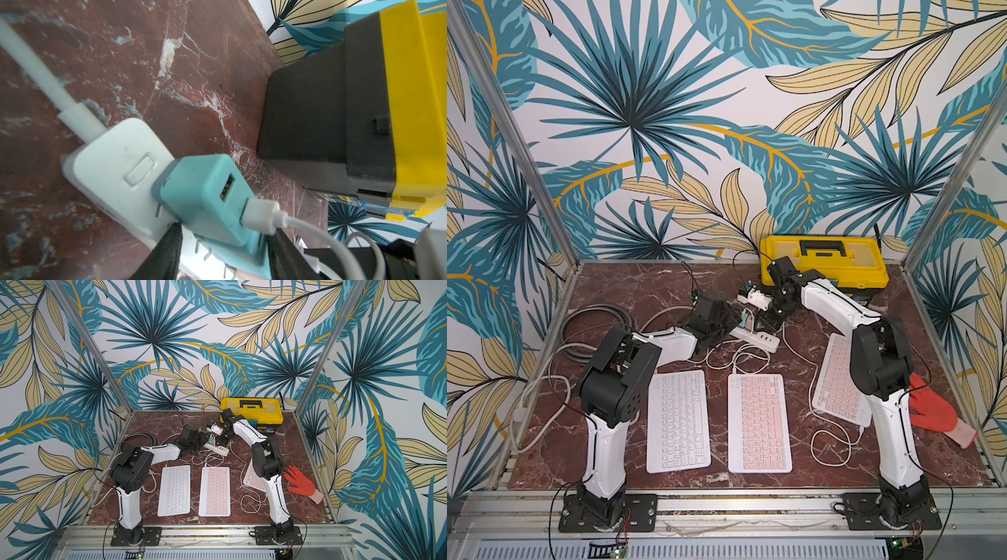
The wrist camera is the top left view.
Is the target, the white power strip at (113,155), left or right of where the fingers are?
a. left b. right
a
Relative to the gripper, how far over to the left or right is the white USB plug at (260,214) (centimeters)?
right 1.7 cm
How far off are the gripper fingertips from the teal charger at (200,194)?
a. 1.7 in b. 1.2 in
a
